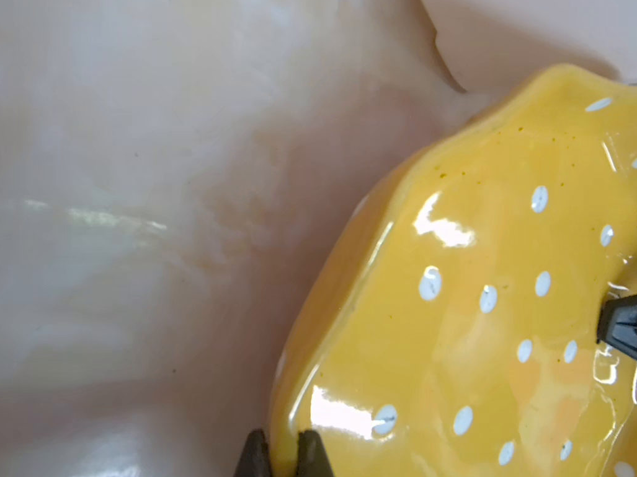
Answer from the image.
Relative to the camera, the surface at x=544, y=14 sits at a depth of 13.5cm.
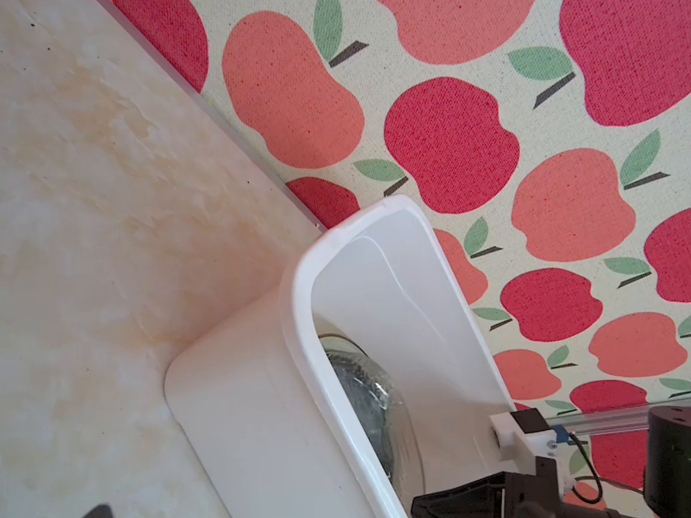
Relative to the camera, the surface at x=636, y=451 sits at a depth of 82.6cm.
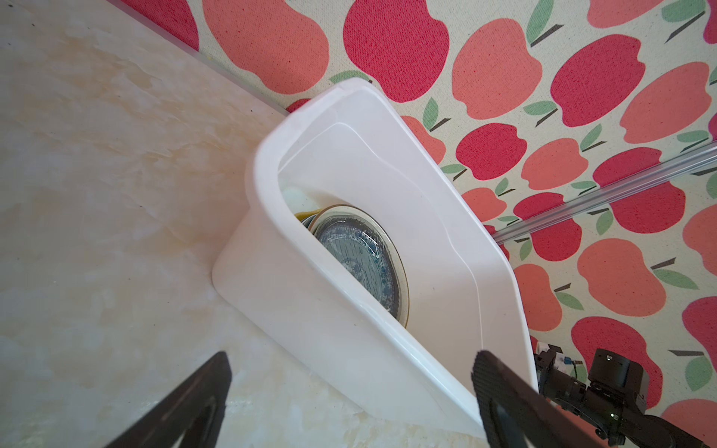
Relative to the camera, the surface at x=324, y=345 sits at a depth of 21.7cm.
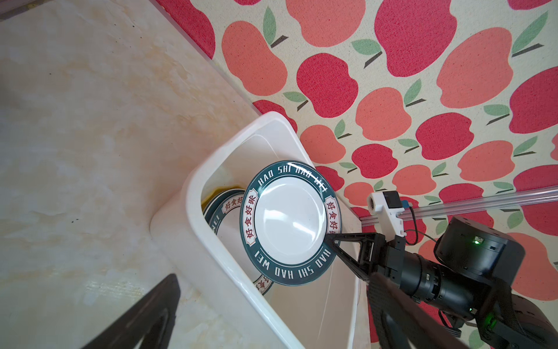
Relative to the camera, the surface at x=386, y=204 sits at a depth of 29.0cm.
